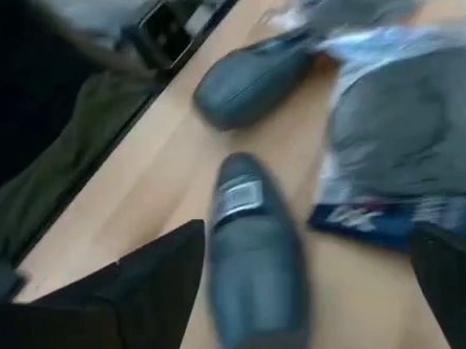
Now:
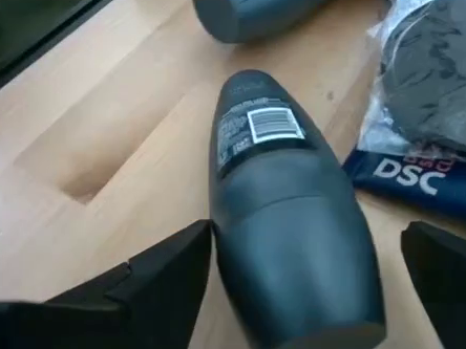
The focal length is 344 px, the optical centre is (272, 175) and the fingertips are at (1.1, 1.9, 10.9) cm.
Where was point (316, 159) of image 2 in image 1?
[265, 222]
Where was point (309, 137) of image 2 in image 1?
[264, 205]
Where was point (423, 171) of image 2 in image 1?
[365, 212]
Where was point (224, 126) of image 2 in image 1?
[219, 197]
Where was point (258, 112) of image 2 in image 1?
[234, 189]
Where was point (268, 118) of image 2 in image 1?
[238, 194]
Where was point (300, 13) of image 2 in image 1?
[275, 95]
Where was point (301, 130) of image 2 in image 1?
[260, 200]
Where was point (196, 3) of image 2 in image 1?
[199, 107]
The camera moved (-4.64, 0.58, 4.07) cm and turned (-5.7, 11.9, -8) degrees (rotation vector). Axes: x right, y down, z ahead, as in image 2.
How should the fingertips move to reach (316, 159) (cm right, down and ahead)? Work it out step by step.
Match in image 1: (265, 222)
Lens distortion: small
Without the rotation = (265, 222) rotated by (5.7, -11.9, 8) degrees = (188, 182)
Shift in x = 188 - 316 = -128 px
Pixels from centre = 188 - 272 = -84 px
Depth = (focal length * move right - pixels from centre * move ahead) / shift = (344 * (-4.64) - (-84) * 4.07) / (-128) = (-1596.16 - (-341.88)) / (-128) = -1254.28 / (-128) = 9.8 cm
Right of the camera = (x - centre x) * depth / focal length = (316 - 272) * 9.8 / 344 = 1.3 cm
Down from the camera = (y - centre y) * depth / focal length = (159 - 175) * 9.8 / 344 = -0.5 cm
From the fingertips = (right, down, depth) - fingertips = (1.3, -0.5, 9.8) - (1.1, 1.9, 10.9) = (0.2, -2.4, -1.1) cm
Between the fingers? no
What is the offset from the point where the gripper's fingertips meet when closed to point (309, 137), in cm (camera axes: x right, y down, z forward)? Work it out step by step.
Match in image 1: (264, 205)
Lens distortion: small
Without the rotation = (264, 205) rotated by (5.7, -11.9, 8) degrees = (190, 165)
Shift in x = 190 - 309 = -119 px
Pixels from centre = 190 - 272 = -82 px
Depth = (focal length * move right - pixels from centre * move ahead) / shift = (344 * (-4.64) - (-82) * 4.07) / (-119) = (-1596.16 - (-333.74)) / (-119) = -1262.42 / (-119) = 10.6 cm
Right of the camera = (x - centre x) * depth / focal length = (309 - 272) * 10.6 / 344 = 1.1 cm
Down from the camera = (y - centre y) * depth / focal length = (137 - 175) * 10.6 / 344 = -1.2 cm
From the fingertips = (right, down, depth) - fingertips = (1.1, -1.2, 10.6) - (1.1, 1.9, 10.9) = (0.0, -3.1, -0.3) cm
Between the fingers? no
